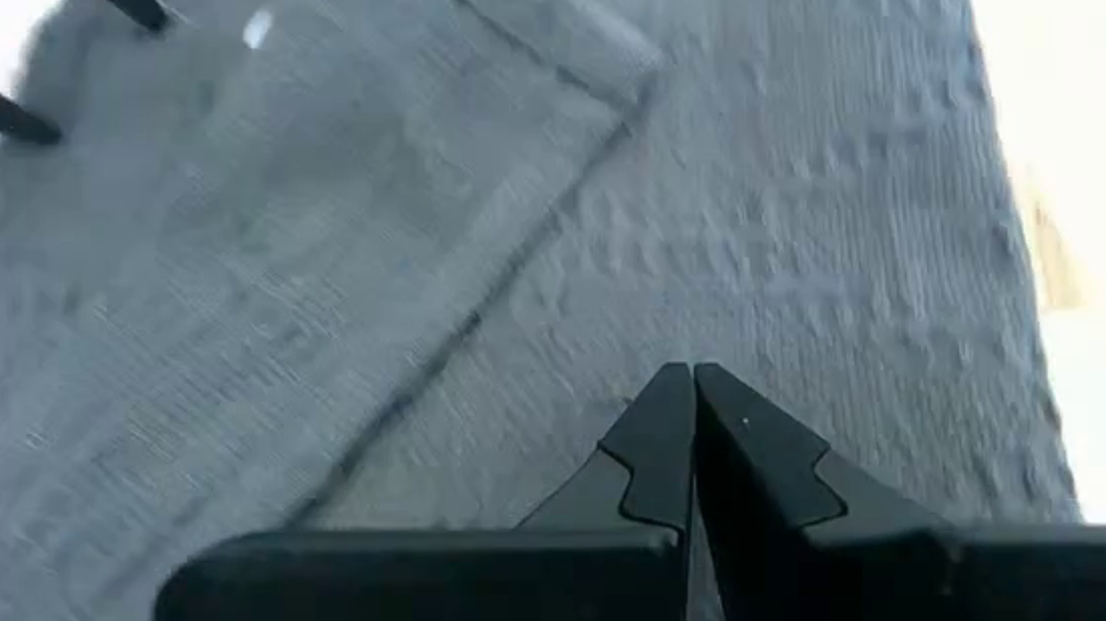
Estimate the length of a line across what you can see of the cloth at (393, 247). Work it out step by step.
Real span ≈ 19.7 cm
Edge pixels: (62, 289), (1002, 170)
Span in the image = √((1002 − 62)² + (289 − 170)²) = 948 px
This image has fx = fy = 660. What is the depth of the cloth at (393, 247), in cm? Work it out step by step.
Distance from the camera = focal length × real span / span in the image = 660 × 19.7 / 948 = 13.7 cm
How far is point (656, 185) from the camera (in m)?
0.134
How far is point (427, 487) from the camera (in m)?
0.117
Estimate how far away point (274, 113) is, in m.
0.143
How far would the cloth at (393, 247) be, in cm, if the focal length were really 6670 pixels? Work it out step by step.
Distance from the camera = focal length × real span / span in the image = 6670 × 19.7 / 948 = 138.6 cm
